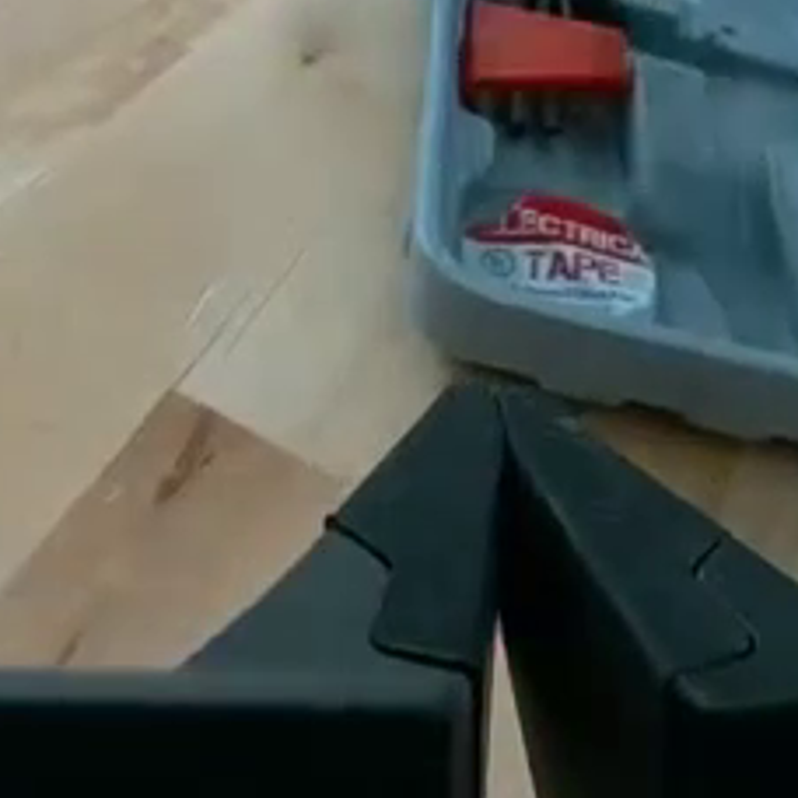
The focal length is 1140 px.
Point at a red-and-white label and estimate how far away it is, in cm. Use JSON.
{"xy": [558, 250], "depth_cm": 20.7}
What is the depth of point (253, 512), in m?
0.17
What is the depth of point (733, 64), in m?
0.27
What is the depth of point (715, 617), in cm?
6.3
